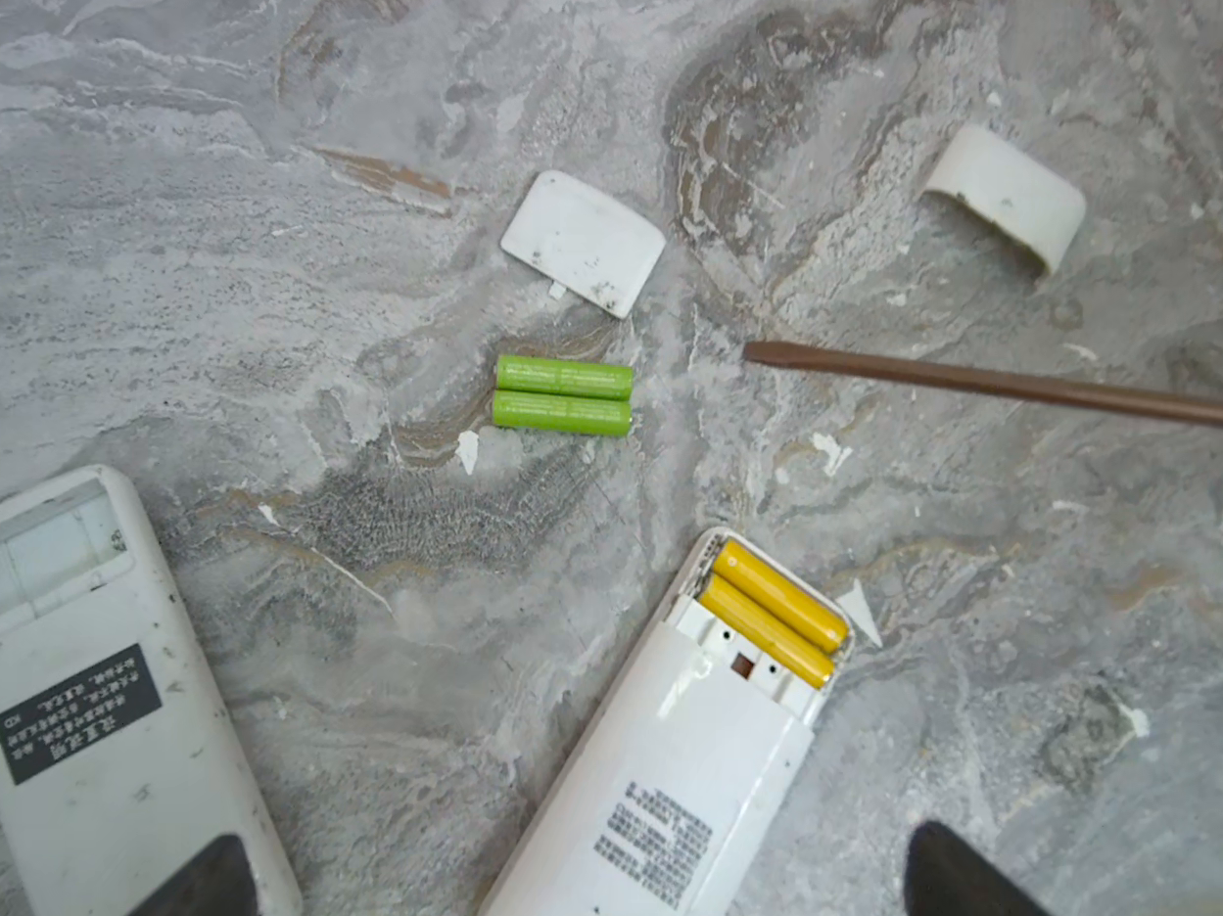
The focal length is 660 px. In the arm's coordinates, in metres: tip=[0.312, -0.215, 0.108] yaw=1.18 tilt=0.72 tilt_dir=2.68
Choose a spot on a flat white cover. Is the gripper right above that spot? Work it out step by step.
Flat white cover: pixel (583, 239)
Where the gripper would land: (549, 777)
Gap right in the picture ≈ 0.011 m
Gap up in the picture ≈ 0.157 m
Picture right, in the arm's axes = (cos(yaw), sin(yaw)) = (cos(1.18), sin(1.18)) = (0.381, 0.925)
Picture up, in the arm's axes = (-sin(yaw), cos(yaw)) = (-0.925, 0.381)
Move = gap right * picture right + gap up * picture up = 0.011 * (0.381, 0.925) + 0.157 * (-0.925, 0.381) = (-0.141, 0.070) m
Goal = tip + move = (0.312, -0.215) + (-0.141, 0.070) = (0.171, -0.145) m
Length of the move = sqrt((-0.141)^2 + 0.070^2) = 0.157 m
Lined up (within 0.02 m)? 0.157 >= 0.02, so no
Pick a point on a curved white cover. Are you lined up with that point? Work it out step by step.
Curved white cover: pixel (999, 193)
Where the gripper would land: (549, 777)
Gap right in the picture ≈ 0.157 m
Gap up in the picture ≈ 0.177 m
Picture right, in the arm's axes = (cos(yaw), sin(yaw)) = (cos(1.18), sin(1.18)) = (0.381, 0.925)
Picture up, in the arm's axes = (-sin(yaw), cos(yaw)) = (-0.925, 0.381)
Move = gap right * picture right + gap up * picture up = 0.157 * (0.381, 0.925) + 0.177 * (-0.925, 0.381) = (-0.104, 0.213) m
Goal = tip + move = (0.312, -0.215) + (-0.104, 0.213) = (0.208, -0.002) m
Length of the move = sqrt((-0.104)^2 + 0.213^2) = 0.237 m
Lined up (within 0.02 m)? 0.237 >= 0.02, so no
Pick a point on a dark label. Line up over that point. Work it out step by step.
Dark label: pixel (93, 697)
Where the gripper would land: (549, 777)
Gap right in the picture ≈ -0.117 m
Gap up in the picture ≈ 0.021 m
Picture right, in the arm's axes = (cos(yaw), sin(yaw)) = (cos(1.18), sin(1.18)) = (0.381, 0.925)
Picture up, in the arm's axes = (-sin(yaw), cos(yaw)) = (-0.925, 0.381)
Move = gap right * picture right + gap up * picture up = -0.117 * (0.381, 0.925) + 0.021 * (-0.925, 0.381) = (-0.064, -0.100) m
Goal = tip + move = (0.312, -0.215) + (-0.064, -0.100) = (0.248, -0.315) m
Length of the move = sqrt((-0.064)^2 + (-0.100)^2) = 0.119 m
Already lined up (within 0.02 m)? 0.119 >= 0.02, so no
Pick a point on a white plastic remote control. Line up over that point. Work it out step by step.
White plastic remote control: pixel (673, 800)
Where the gripper would land: (549, 777)
Gap right in the picture ≈ 0.033 m
Gap up in the picture ≈ -0.005 m
Picture right, in the arm's axes = (cos(yaw), sin(yaw)) = (cos(1.18), sin(1.18)) = (0.381, 0.925)
Picture up, in the arm's axes = (-sin(yaw), cos(yaw)) = (-0.925, 0.381)
Move = gap right * picture right + gap up * picture up = 0.033 * (0.381, 0.925) + (-0.005) * (-0.925, 0.381) = (0.017, 0.029) m
Goal = tip + move = (0.312, -0.215) + (0.017, 0.029) = (0.329, -0.186) m
Length of the move = sqrt(0.017^2 + 0.029^2) = 0.034 m
Already lined up (within 0.02 m)? 0.034 >= 0.02, so no
